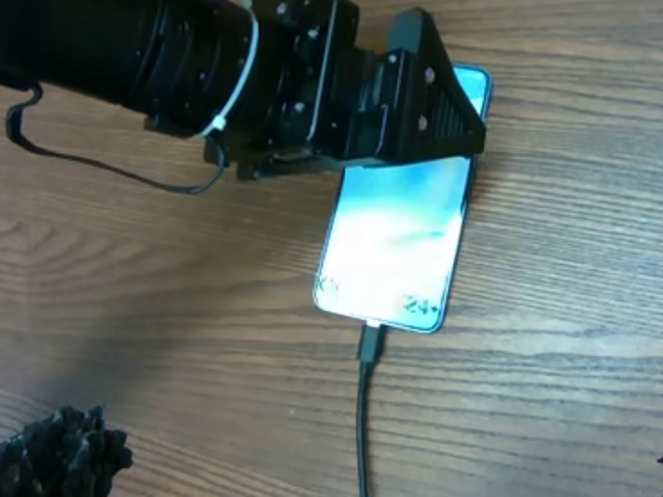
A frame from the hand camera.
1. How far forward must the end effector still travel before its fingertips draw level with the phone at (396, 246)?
Approximately 0.238m.
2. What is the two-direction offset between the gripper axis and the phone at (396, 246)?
0.003m to the left; 0.082m down.
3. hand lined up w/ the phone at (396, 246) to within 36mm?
nope
